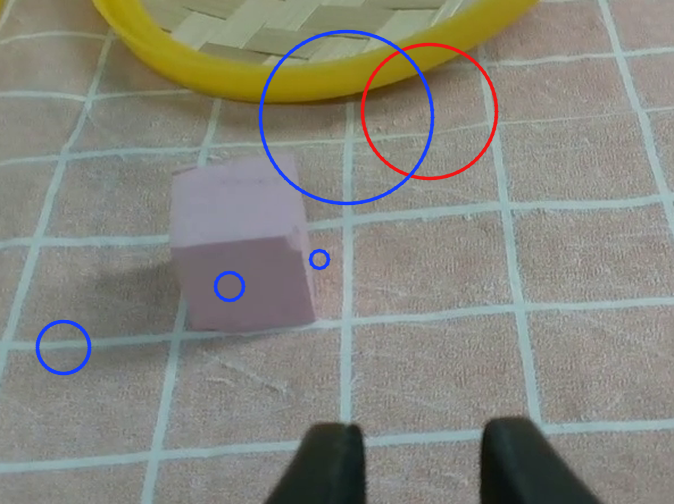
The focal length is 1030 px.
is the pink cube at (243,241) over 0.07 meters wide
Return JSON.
{"value": false}
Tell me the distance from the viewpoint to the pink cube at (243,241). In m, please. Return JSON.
{"value_m": 0.265}
